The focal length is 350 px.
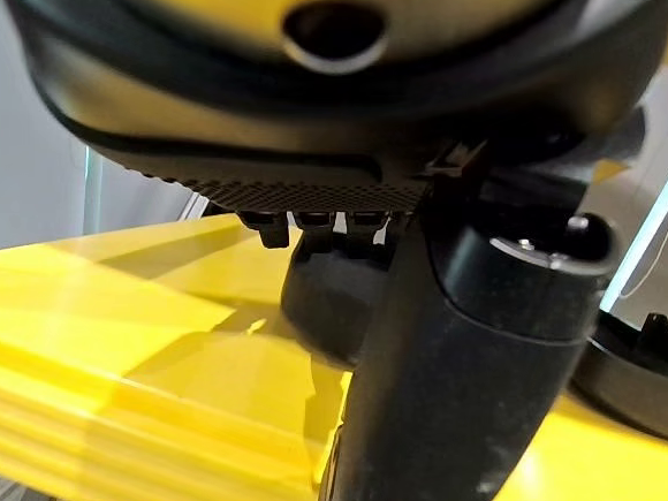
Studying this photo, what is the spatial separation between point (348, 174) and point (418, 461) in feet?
0.175

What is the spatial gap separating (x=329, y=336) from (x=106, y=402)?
0.099m

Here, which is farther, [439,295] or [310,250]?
[310,250]

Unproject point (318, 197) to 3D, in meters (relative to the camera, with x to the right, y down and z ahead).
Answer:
(-0.004, -0.012, 0.084)

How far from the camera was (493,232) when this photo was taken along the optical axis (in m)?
0.051

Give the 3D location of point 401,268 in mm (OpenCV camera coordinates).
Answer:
(12, 3, 63)

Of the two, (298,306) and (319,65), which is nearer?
(319,65)

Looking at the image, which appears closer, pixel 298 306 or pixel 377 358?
pixel 377 358

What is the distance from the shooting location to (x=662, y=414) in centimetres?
19.3

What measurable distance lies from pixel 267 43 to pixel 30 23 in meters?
0.029

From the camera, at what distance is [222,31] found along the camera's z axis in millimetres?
47

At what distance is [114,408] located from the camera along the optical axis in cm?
11.9

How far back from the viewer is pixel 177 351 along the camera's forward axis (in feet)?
0.492

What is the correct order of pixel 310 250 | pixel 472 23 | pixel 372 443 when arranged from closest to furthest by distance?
pixel 472 23
pixel 372 443
pixel 310 250

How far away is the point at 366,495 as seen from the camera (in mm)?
68

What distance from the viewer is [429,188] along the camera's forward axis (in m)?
0.063

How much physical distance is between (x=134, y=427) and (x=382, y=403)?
3.81 inches

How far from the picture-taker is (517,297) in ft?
0.165

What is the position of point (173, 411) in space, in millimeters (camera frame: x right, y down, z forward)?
(-56, 57, 122)

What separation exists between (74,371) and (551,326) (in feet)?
0.486

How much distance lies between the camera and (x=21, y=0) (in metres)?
0.044

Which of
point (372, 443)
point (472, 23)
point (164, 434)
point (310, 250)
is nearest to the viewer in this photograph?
point (472, 23)
